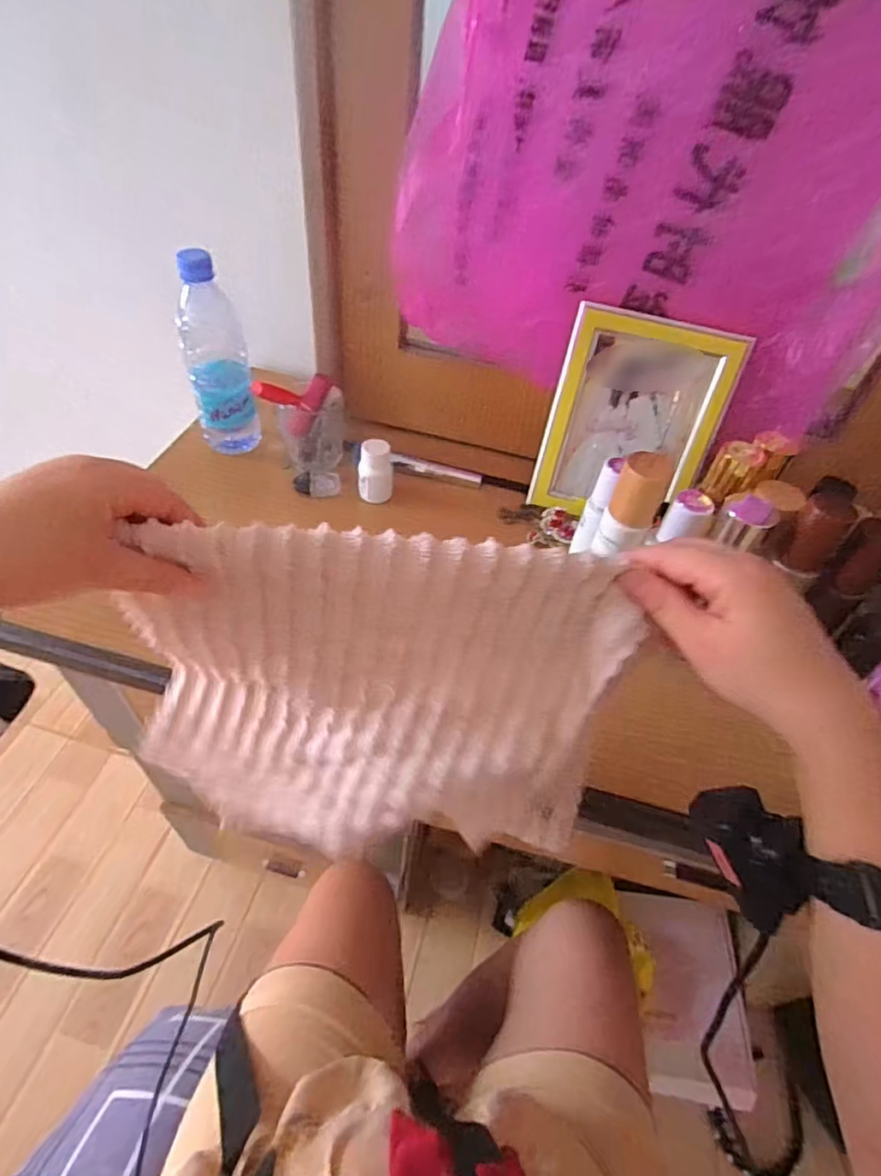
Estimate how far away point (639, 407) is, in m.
0.607
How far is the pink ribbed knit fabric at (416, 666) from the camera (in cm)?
33.7
